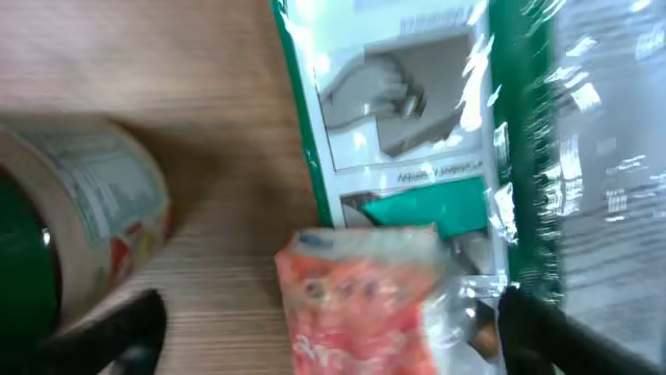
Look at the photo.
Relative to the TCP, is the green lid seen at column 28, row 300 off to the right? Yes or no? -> no
